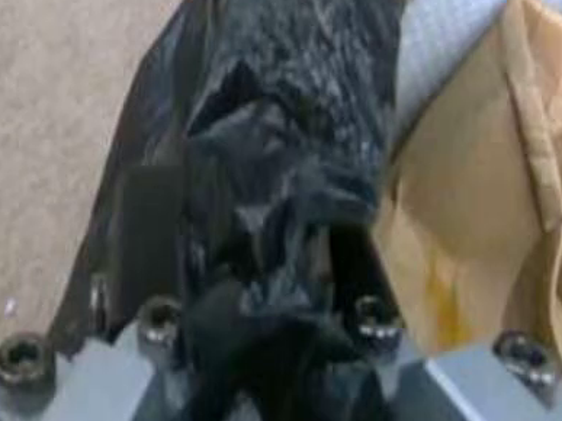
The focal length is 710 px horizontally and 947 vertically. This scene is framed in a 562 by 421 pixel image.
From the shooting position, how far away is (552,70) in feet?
0.63

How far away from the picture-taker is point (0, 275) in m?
0.43

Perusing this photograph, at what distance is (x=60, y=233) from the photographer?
45.9cm

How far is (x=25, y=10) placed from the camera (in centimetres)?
50.9

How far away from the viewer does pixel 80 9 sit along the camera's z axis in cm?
53.2
